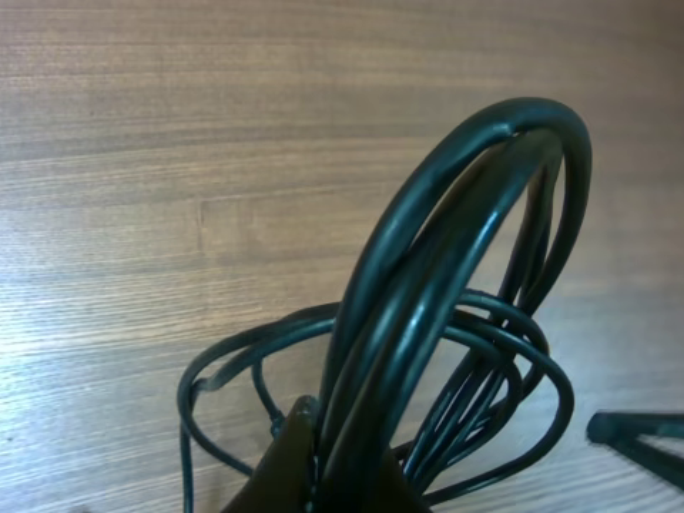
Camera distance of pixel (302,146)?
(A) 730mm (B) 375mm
B
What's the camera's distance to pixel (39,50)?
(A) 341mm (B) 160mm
A
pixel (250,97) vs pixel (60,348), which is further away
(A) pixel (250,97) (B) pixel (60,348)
A
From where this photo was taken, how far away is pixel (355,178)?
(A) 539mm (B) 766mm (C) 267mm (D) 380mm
D
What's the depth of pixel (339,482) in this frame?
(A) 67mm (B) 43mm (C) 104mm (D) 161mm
A
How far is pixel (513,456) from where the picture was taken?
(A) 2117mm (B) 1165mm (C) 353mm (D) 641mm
C
